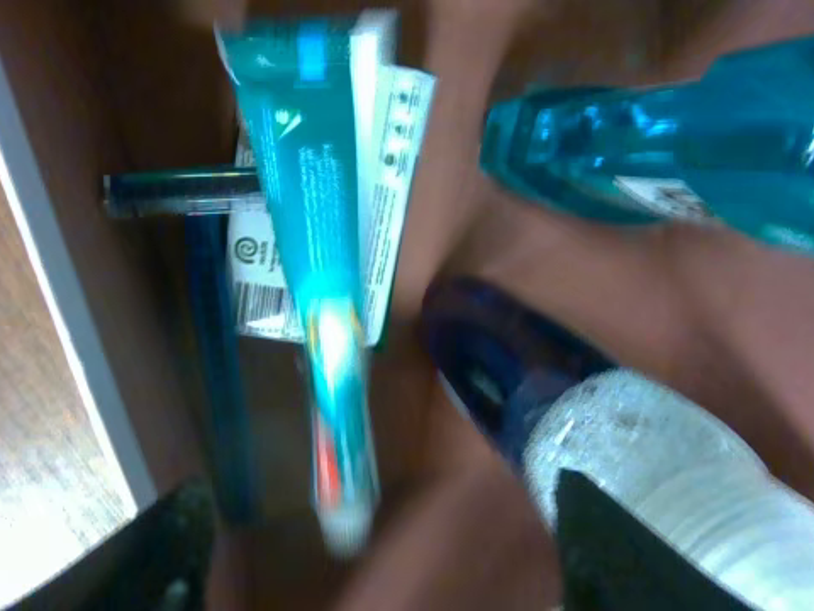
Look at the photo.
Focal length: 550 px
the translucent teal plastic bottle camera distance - 91 mm
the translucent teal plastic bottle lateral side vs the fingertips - Right
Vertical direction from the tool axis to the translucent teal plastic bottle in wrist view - Up
